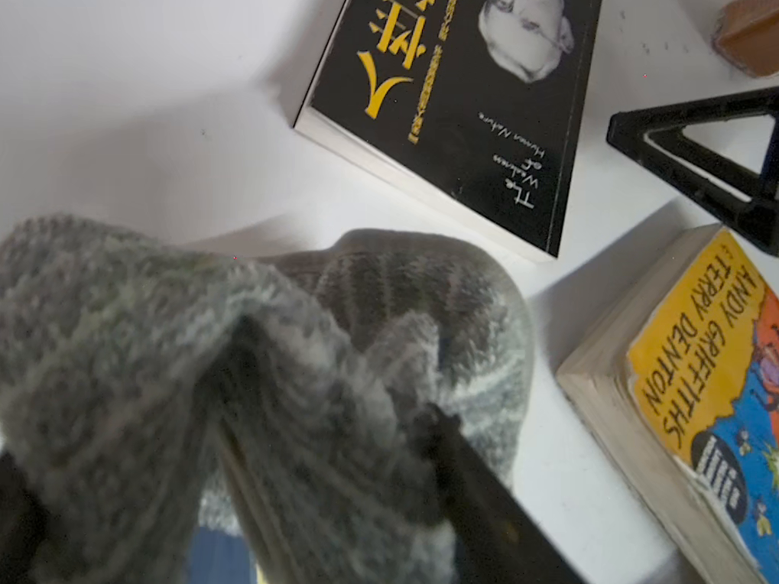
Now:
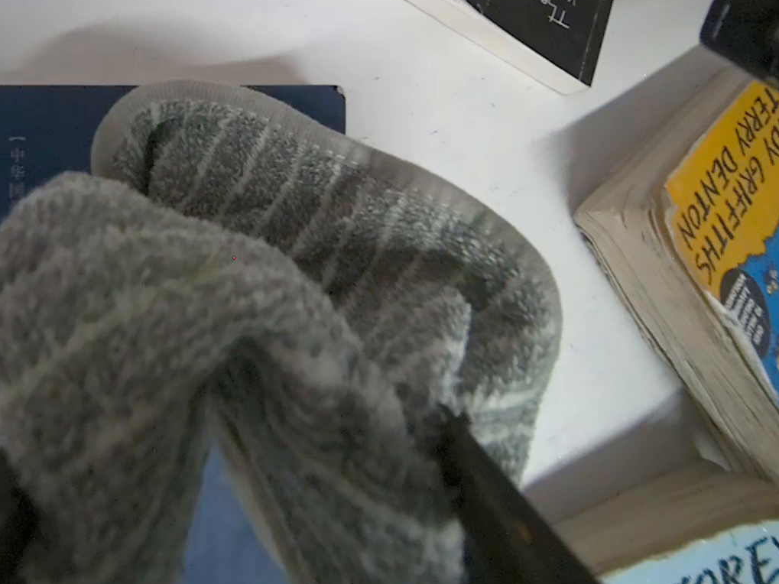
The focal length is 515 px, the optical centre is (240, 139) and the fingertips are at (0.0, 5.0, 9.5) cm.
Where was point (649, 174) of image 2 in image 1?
[614, 341]
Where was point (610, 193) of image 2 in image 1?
[583, 358]
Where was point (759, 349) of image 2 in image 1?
[735, 514]
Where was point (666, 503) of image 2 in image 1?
out of view
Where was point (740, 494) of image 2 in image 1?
out of view
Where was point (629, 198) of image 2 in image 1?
[598, 364]
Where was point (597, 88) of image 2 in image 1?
[564, 258]
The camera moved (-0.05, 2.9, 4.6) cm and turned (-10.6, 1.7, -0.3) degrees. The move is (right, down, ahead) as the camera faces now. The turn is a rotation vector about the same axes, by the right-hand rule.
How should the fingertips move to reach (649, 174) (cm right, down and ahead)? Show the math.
In image 1: (614, 341)
Lens distortion: small
Corrected for the turn = (614, 341) rotated by (10.6, -1.7, 0.3) degrees = (572, 236)
Shift in x = 572 - 649 = -77 px
Pixels from centre = 572 - 240 = 332 px
Depth = (focal length * move right - pixels from centre * move ahead) / shift = (515 * (-0.05) - 332 * 4.6) / (-77) = (-25.75 - 1527.2) / (-77) = -1552.95 / (-77) = 20.2 cm
Right of the camera = (x - centre x) * depth / focal length = (649 - 240) * 20.2 / 515 = 16.0 cm
Down from the camera = (y - centre y) * depth / focal length = (174 - 139) * 20.2 / 515 = 1.4 cm
Offset = (right, down, depth) - fingertips = (16.0, 1.4, 20.2) - (0.0, 5.0, 9.5) = (16.0, -3.6, 10.7) cm
Between the fingers? no
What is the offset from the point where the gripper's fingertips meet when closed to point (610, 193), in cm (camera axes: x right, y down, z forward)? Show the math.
In image 1: (583, 358)
Lens distortion: small
Corrected for the turn = (583, 358) rotated by (10.6, -1.7, 0.3) degrees = (542, 251)
Shift in x = 542 - 610 = -68 px
Pixels from centre = 542 - 240 = 302 px
Depth = (focal length * move right - pixels from centre * move ahead) / shift = (515 * (-0.05) - 302 * 4.6) / (-68) = (-25.75 - 1389.2) / (-68) = -1414.95 / (-68) = 20.8 cm
Right of the camera = (x - centre x) * depth / focal length = (610 - 240) * 20.8 / 515 = 14.9 cm
Down from the camera = (y - centre y) * depth / focal length = (193 - 139) * 20.8 / 515 = 2.2 cm
Offset = (right, down, depth) - fingertips = (14.9, 2.2, 20.8) - (0.0, 5.0, 9.5) = (14.9, -2.8, 11.3) cm
Between the fingers? no
